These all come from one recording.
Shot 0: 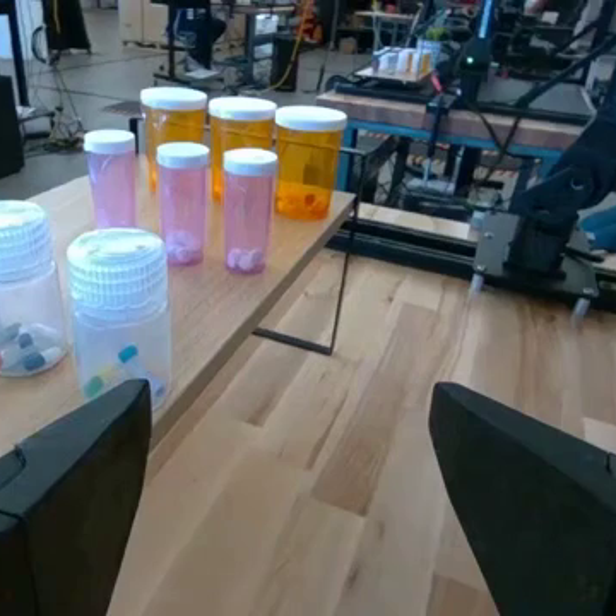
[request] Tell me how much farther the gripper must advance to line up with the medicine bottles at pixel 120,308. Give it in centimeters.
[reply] 7.5
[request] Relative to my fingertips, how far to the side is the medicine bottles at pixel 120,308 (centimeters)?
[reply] 5.4 left
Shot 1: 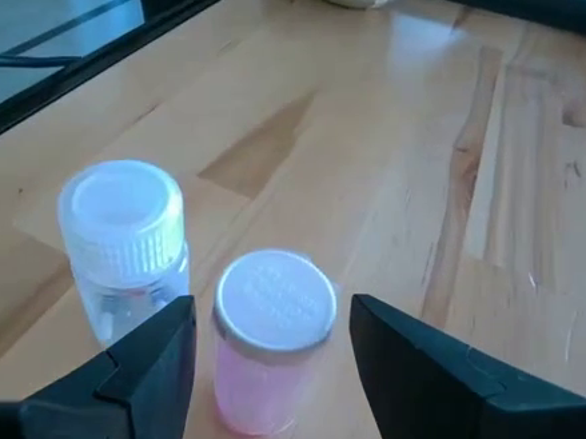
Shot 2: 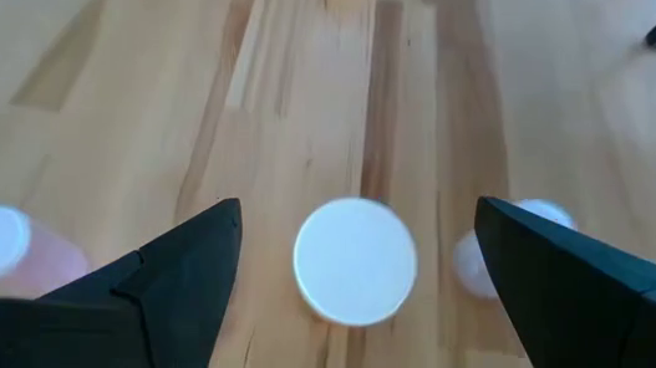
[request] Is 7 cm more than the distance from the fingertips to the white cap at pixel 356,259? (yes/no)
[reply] Yes.
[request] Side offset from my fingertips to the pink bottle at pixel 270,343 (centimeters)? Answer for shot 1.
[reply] 0.4 left
